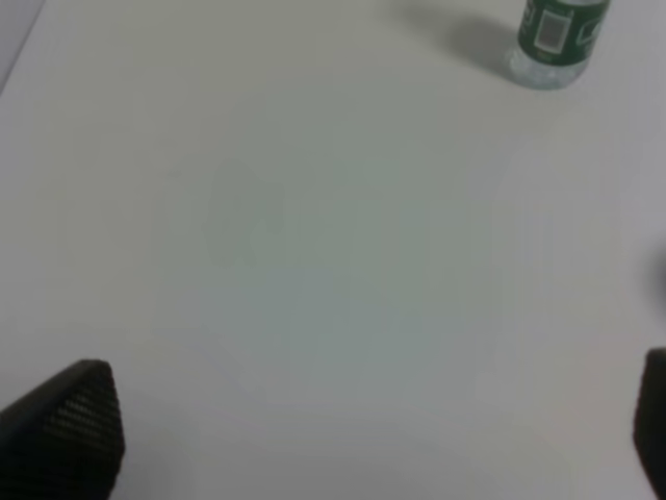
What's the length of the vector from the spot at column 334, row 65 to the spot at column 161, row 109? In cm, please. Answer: Around 13.9cm
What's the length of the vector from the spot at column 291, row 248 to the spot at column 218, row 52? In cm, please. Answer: Around 21.5cm
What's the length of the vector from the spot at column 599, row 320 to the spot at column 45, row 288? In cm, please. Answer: Around 31.4cm
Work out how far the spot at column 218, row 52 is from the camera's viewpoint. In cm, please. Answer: Around 51.5cm
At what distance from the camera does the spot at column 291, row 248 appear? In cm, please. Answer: Around 38.6cm
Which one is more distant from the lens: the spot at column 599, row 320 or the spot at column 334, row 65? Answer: The spot at column 334, row 65
